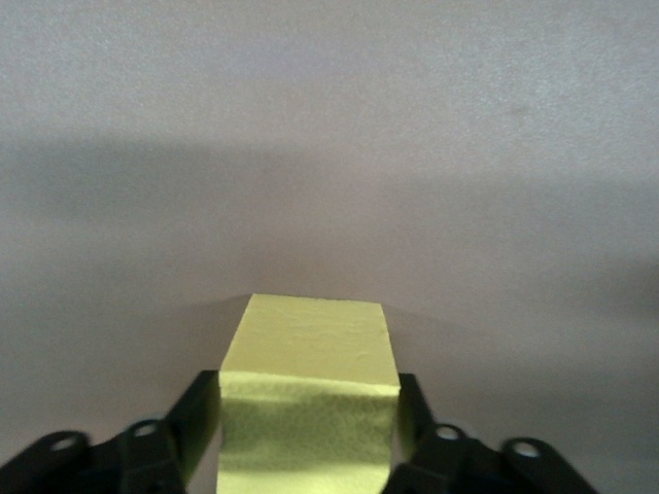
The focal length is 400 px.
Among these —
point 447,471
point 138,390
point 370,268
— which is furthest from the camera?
point 138,390

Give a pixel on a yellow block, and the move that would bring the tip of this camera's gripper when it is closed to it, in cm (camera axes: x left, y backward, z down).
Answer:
(308, 396), offset (-0.3, 4.1, -1.7)

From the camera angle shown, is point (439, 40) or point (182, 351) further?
point (182, 351)

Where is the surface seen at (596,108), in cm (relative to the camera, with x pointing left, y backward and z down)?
(-10.4, -15.6, -5.7)

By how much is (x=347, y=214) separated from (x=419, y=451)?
0.10 m

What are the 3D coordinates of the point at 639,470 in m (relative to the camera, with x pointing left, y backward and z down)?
(-0.160, -0.207, 0.114)

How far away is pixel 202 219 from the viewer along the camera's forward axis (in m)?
0.17

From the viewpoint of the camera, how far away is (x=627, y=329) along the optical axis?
7.24 inches

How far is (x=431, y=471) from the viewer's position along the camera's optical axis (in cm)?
9.0

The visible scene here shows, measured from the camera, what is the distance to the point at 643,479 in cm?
20.8

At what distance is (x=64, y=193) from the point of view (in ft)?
0.56

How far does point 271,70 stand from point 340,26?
0.03 meters

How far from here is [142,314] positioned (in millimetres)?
185

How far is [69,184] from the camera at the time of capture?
168 mm

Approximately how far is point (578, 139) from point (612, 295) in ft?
0.24

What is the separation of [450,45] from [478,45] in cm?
1.1

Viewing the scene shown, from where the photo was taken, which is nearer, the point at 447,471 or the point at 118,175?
the point at 447,471

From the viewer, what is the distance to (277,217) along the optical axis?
171 mm
